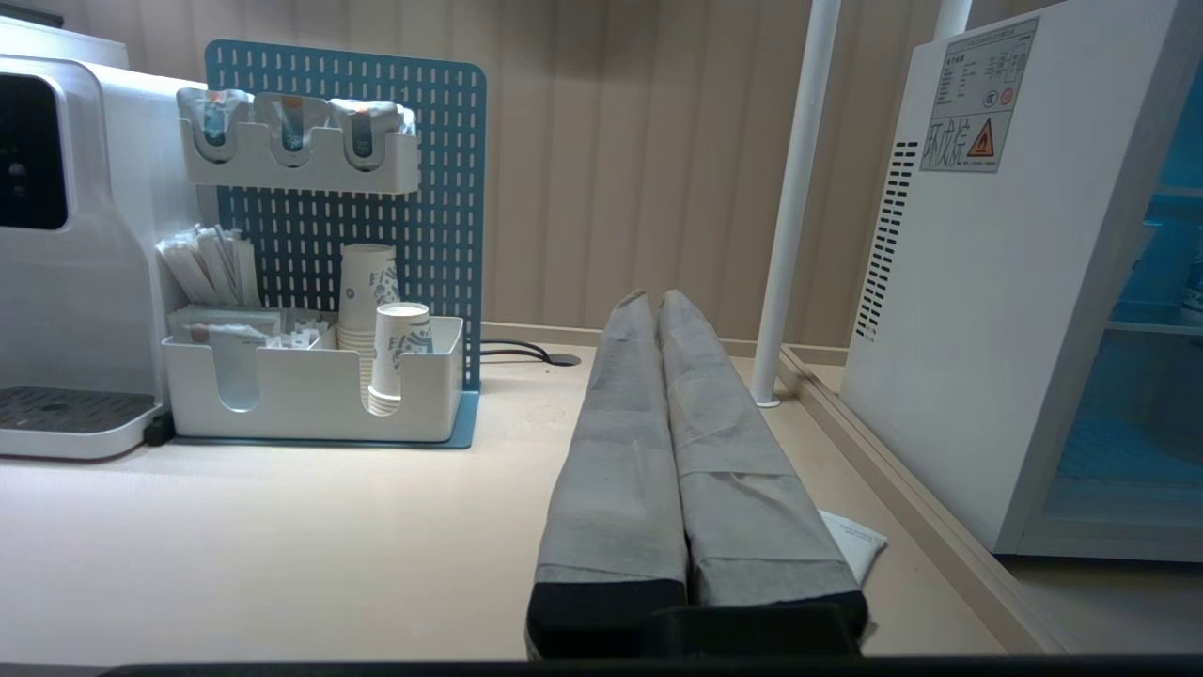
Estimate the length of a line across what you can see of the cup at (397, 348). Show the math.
Physical size ≈ 5.5 cm
Edge pixels: (375, 347), (431, 352)
Size in the image = √((431 - 375)² + (352 - 347)²) = 56 px
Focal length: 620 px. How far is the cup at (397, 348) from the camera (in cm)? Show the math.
Depth = focal length · physical size / size in the image = 620 · 5.5 / 56 = 60.9 cm
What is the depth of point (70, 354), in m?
0.637
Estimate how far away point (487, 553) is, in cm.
49.2
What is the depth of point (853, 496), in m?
0.631
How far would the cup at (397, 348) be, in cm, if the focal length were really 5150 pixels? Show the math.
Depth = focal length · physical size / size in the image = 5150 · 5.5 / 56 = 505.8 cm
